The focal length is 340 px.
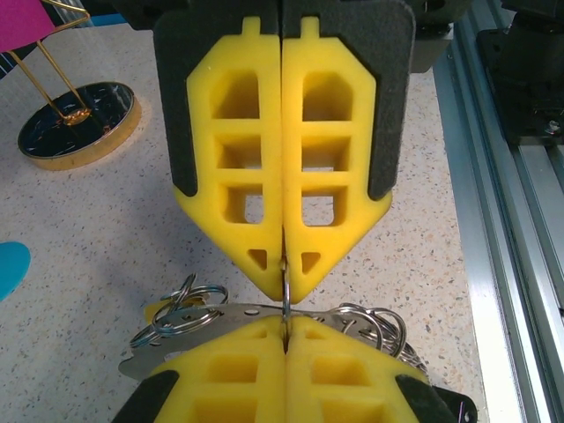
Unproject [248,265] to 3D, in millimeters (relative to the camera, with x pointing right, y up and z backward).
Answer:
(-8, -14, -85)

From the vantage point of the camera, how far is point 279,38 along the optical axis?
71mm

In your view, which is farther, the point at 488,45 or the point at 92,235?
the point at 488,45

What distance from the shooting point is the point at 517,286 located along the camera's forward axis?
24.9 centimetres

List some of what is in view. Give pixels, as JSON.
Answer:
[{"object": "flat metal key blade", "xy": [231, 310]}]

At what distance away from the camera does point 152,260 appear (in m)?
0.31

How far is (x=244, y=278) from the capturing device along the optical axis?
0.28 meters

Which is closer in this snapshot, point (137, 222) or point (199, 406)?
point (199, 406)

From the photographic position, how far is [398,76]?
0.07 m

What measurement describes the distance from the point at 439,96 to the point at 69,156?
0.43m

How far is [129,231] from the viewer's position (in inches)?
13.21

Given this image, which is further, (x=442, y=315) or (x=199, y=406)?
(x=442, y=315)

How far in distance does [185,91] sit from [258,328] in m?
0.06

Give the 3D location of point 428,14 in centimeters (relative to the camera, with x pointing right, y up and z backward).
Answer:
(4.1, 5.5, -9.5)

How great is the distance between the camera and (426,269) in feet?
0.86

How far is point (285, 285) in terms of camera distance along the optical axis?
8.4 cm

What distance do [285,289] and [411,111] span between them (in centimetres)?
34.2

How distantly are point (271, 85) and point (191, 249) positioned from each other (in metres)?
0.26
